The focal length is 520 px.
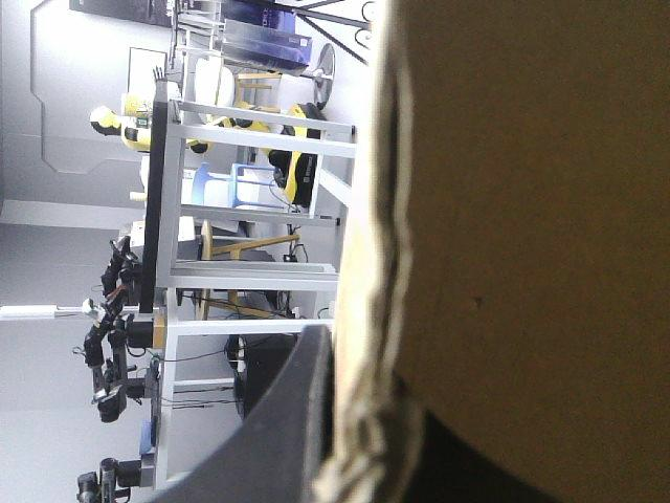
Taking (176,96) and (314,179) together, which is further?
(314,179)

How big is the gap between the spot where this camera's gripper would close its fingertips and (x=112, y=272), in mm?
2287

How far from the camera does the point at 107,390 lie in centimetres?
196.3

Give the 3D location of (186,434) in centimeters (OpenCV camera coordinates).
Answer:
(-65.0, 94.3, 235.6)

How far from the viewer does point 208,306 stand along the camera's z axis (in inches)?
125.93

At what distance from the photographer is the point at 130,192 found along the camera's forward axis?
16.967 ft

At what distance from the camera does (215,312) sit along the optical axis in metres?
3.36

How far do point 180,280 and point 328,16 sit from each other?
127.1 cm

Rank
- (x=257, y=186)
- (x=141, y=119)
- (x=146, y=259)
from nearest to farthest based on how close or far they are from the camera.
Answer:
(x=146, y=259) → (x=141, y=119) → (x=257, y=186)

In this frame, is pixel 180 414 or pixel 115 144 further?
pixel 115 144

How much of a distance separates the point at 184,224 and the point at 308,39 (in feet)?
5.46

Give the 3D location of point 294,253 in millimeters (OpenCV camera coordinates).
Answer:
(-256, 195, 3662)

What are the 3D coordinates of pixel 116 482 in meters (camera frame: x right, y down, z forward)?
(-0.841, 1.011, 2.057)

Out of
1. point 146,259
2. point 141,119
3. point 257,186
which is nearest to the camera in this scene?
point 146,259

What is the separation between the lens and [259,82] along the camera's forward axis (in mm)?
4710

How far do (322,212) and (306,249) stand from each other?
43.3 cm

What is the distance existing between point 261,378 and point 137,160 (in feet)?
12.06

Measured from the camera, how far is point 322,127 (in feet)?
9.67

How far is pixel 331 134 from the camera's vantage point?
2968 mm

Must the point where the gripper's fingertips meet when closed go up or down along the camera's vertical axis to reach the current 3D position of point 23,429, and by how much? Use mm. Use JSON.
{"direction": "down", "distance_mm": 1097}

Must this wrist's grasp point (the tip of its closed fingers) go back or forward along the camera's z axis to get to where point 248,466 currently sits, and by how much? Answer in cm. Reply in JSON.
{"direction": "back", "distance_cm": 5.4}

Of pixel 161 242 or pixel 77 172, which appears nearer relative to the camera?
pixel 161 242

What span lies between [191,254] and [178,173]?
1.72m

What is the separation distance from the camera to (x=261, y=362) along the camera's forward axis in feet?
7.14

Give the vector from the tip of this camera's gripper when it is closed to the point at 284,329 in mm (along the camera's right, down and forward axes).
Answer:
(-177, 361, 1831)

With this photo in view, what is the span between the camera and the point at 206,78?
3233 mm

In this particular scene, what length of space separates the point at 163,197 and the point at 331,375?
1.73 m
